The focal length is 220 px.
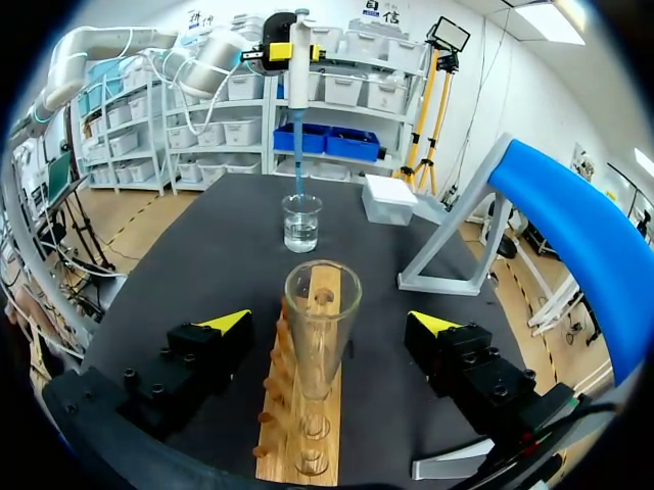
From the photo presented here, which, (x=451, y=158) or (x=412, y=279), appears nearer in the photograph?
(x=412, y=279)

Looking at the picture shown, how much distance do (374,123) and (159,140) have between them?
259.1 centimetres

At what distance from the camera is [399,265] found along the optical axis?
0.371m

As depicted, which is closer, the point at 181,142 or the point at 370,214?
the point at 370,214

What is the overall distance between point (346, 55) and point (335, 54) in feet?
0.269

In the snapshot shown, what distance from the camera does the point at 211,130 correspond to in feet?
5.061

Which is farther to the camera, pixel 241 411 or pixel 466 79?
pixel 466 79

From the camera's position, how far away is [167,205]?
1.764 metres

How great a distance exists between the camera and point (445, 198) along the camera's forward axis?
230.6 cm

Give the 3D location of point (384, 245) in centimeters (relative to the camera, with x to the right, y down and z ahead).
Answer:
(10.4, 1.5, 41.3)

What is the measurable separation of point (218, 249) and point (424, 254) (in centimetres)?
34.3

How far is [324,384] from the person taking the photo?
9.9 cm

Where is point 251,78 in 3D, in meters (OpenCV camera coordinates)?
(-0.637, -1.284, 1.292)

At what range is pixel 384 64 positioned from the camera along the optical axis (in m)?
1.168

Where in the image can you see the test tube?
(318, 336)

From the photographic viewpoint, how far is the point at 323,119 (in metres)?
1.966

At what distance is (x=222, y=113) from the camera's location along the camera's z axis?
6.080 feet

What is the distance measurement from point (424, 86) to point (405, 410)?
178.5cm
